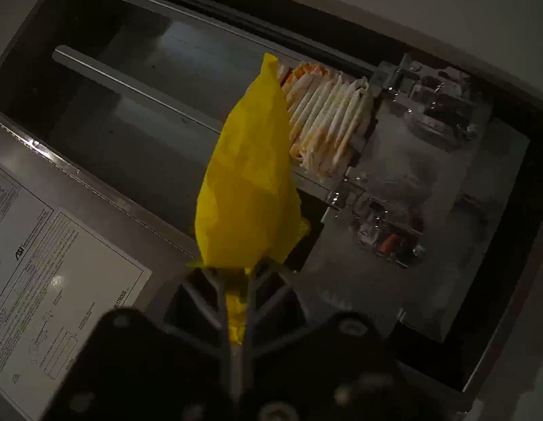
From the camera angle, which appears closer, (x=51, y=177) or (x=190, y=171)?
(x=51, y=177)

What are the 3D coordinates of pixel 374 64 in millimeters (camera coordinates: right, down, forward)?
(115, -155, 343)

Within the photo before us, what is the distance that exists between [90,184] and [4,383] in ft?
0.779

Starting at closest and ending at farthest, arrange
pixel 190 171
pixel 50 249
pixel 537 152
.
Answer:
pixel 537 152
pixel 50 249
pixel 190 171

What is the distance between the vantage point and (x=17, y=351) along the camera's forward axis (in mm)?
306

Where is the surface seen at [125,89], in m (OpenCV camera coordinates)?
(-0.171, -0.140, 0.356)

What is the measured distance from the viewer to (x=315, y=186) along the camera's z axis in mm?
325

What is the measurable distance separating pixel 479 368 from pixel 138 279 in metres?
0.321

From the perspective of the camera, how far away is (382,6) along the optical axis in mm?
365

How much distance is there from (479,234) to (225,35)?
0.336m

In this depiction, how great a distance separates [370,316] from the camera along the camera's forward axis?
0.304 meters

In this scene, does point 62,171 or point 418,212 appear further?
point 62,171

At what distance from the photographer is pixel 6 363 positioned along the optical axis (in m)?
0.303

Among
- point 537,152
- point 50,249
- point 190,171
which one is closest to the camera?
point 537,152

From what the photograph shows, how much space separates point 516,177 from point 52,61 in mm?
609

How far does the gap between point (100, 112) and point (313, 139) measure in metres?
0.334

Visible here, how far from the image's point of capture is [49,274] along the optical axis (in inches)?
12.70

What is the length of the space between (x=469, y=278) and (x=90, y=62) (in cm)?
47.4

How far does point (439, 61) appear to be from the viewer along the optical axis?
304mm

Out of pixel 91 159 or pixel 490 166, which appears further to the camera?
pixel 91 159

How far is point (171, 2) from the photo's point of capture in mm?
377

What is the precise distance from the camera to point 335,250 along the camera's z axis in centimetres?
31.5

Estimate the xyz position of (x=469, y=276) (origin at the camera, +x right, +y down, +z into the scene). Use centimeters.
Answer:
(17.6, 6.1, 29.5)
